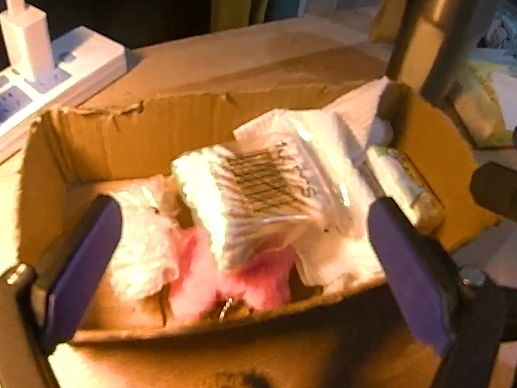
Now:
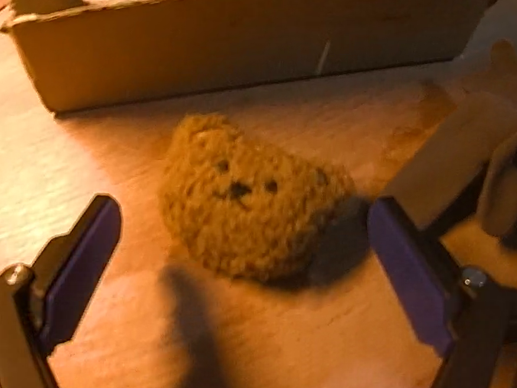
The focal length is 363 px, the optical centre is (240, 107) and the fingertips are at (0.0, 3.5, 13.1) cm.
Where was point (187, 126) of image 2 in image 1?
[207, 385]
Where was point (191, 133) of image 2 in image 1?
out of view
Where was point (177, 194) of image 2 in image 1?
out of view
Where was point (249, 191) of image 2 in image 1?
out of view
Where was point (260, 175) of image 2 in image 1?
out of view
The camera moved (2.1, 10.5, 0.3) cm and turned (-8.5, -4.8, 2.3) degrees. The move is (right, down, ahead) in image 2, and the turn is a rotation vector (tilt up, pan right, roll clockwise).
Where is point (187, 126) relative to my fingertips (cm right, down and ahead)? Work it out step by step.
Same point in image 1: (207, 385)
Lens distortion: too large to triangulate
Depth ≈ 14.5 cm
Right of the camera = (x - centre x) · depth / focal length = (187 - 240) · 14.5 / 363 = -2.1 cm
Down from the camera = (y - centre y) · depth / focal length = (126 - 107) · 14.5 / 363 = 0.8 cm
Offset = (right, down, depth) - fingertips = (-2.1, 0.8, 14.5) - (0.0, 3.5, 13.1) = (-2.1, -2.7, 1.4) cm
Between the fingers? no
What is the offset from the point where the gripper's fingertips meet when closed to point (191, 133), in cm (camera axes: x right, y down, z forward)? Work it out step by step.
Same point in image 1: out of view, so can't triangulate
Depth ≈ 14.1 cm
Right of the camera = (x - centre x) · depth / focal length = (191 - 240) · 14.1 / 363 = -1.9 cm
Down from the camera = (y - centre y) · depth / focal length = (133 - 107) · 14.1 / 363 = 1.0 cm
Offset = (right, down, depth) - fingertips = (-1.9, 1.0, 14.1) - (0.0, 3.5, 13.1) = (-1.9, -2.5, 1.0) cm
Between the fingers? no
